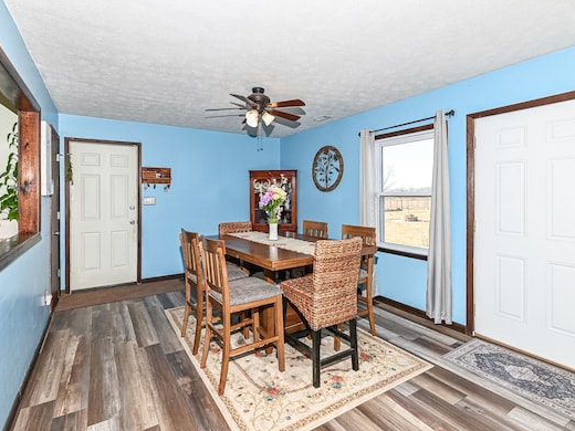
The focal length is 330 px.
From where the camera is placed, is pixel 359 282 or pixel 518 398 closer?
pixel 518 398

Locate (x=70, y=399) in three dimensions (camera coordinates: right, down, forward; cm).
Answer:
(-141, 119, 221)

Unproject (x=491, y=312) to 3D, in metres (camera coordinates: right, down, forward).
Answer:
(1.87, 0.88, 2.97)

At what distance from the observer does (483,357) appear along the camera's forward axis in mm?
2673

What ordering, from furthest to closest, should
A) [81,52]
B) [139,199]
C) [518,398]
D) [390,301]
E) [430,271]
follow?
1. [139,199]
2. [390,301]
3. [430,271]
4. [81,52]
5. [518,398]

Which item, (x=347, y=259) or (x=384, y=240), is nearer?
(x=347, y=259)

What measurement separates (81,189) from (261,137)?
289cm

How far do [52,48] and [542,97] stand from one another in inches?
149

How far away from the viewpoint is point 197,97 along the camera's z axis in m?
3.69

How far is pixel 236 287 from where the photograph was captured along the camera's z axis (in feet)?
8.48

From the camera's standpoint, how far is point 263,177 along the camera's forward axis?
563cm

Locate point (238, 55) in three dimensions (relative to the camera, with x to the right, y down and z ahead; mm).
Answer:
(-386, -1267, 2603)

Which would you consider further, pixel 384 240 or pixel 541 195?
pixel 384 240

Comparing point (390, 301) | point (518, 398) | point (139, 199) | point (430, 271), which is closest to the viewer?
point (518, 398)

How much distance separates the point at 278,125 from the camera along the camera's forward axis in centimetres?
509

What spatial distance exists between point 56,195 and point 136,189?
1048 mm

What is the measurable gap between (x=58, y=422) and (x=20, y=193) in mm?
1695

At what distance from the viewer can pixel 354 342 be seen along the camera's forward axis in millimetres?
2509

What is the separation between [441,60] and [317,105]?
160 cm

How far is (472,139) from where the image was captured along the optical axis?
304cm

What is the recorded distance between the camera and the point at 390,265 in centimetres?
396

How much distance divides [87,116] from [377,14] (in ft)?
13.5

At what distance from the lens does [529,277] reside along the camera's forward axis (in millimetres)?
2715
